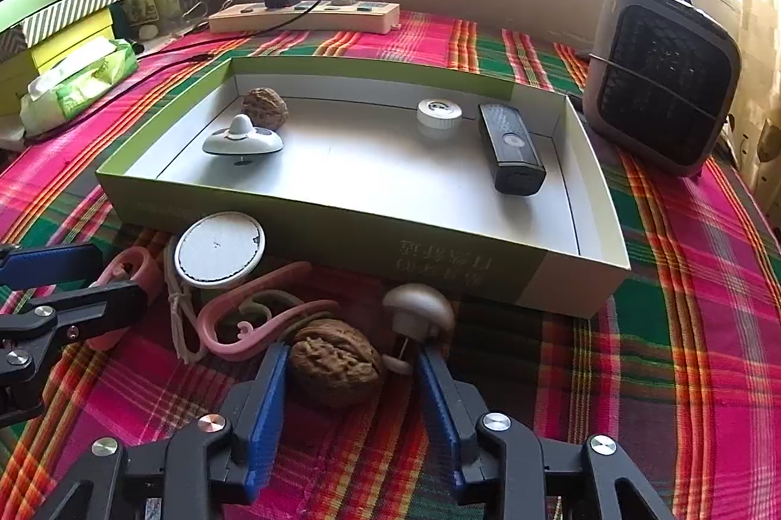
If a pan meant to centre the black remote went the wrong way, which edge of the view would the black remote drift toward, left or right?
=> right
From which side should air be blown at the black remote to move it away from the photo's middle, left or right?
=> left
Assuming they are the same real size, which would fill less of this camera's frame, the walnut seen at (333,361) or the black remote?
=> the black remote
